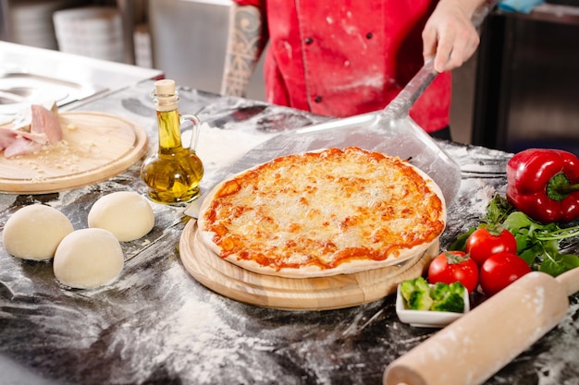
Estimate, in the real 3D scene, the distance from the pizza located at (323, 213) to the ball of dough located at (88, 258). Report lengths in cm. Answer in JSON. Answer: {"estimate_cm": 30}
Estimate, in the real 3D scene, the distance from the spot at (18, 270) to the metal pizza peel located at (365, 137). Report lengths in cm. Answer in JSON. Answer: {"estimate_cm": 54}
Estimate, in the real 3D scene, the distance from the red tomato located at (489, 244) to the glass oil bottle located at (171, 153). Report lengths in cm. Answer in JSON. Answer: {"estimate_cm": 45}
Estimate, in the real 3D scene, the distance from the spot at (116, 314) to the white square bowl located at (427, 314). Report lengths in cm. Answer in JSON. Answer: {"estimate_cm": 35}
